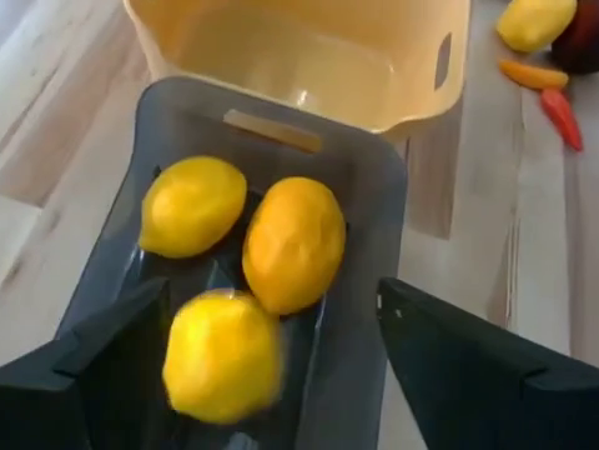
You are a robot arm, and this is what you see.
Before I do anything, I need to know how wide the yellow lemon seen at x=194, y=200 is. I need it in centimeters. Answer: About 5.0 centimeters
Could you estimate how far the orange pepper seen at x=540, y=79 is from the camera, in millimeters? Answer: About 343 millimeters
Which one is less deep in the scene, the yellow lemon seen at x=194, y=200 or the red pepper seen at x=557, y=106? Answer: The yellow lemon
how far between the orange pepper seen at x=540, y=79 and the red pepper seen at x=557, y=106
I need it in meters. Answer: About 0.028 meters
